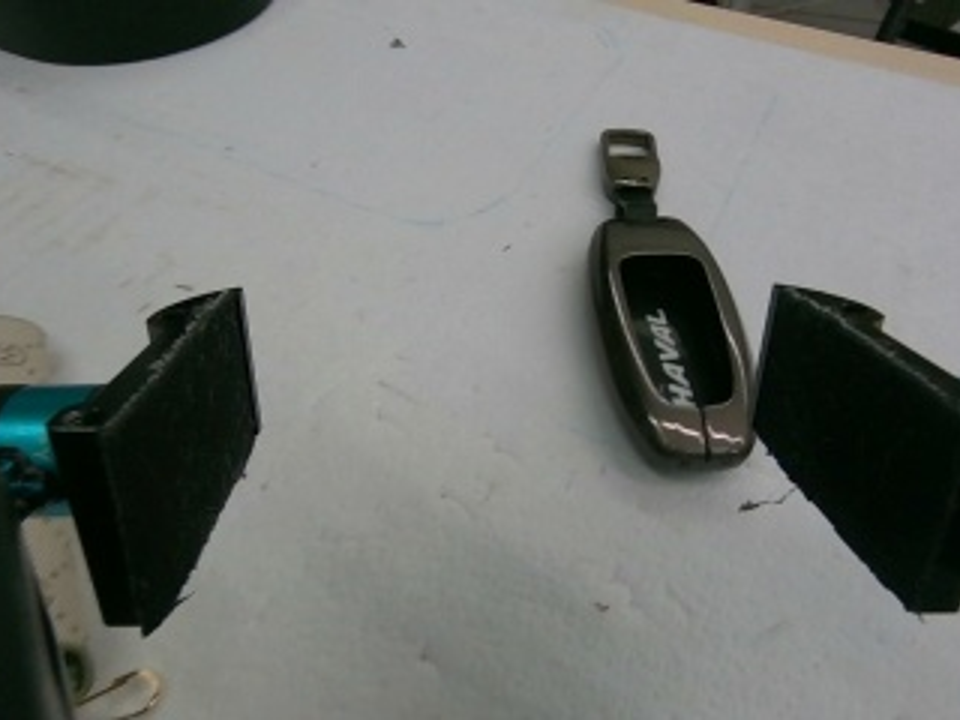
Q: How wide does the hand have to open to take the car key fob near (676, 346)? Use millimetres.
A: Approximately 38 millimetres.
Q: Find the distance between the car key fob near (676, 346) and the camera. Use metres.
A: Approximately 0.184 metres.
